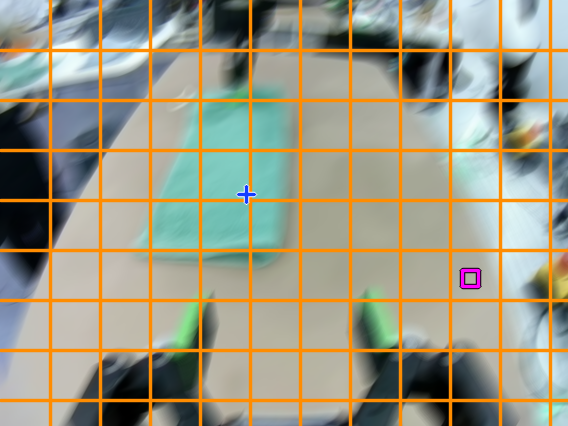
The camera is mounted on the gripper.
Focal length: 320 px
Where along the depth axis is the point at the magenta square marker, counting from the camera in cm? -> 35.0 cm
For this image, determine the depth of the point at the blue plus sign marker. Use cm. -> 43.1 cm
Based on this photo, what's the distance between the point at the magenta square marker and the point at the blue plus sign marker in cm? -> 31.3 cm
